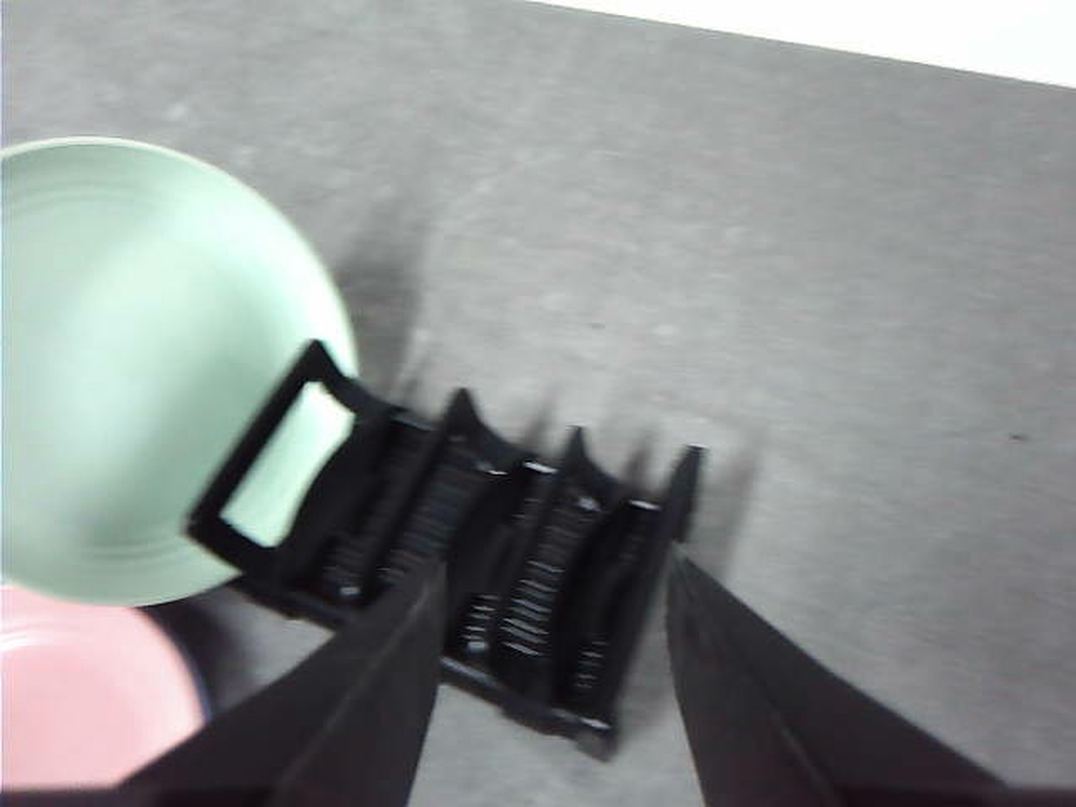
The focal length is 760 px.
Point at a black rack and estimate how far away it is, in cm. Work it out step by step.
Location: (416, 488)
Edges: (227, 460), (647, 601)
Apparent size = sqrt((647 - 227)^2 + (601 - 460)^2) = 443 px
Actual size ≈ 18.5 cm
Distance from the camera = focal length * actual size / apparent size = 760 * 18.5 / 443 = 31.7 cm
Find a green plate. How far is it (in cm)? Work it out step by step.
Location: (162, 293)
Edges: (179, 153), (179, 596)
Apparent size = 596 - 153 = 443 px
Actual size ≈ 19.5 cm
Distance from the camera = focal length * actual size / apparent size = 760 * 19.5 / 443 = 33.5 cm
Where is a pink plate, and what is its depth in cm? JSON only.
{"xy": [98, 688], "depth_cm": 34.6}
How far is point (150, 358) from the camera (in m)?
0.352
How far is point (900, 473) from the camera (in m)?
0.377
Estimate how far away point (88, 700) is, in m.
0.344
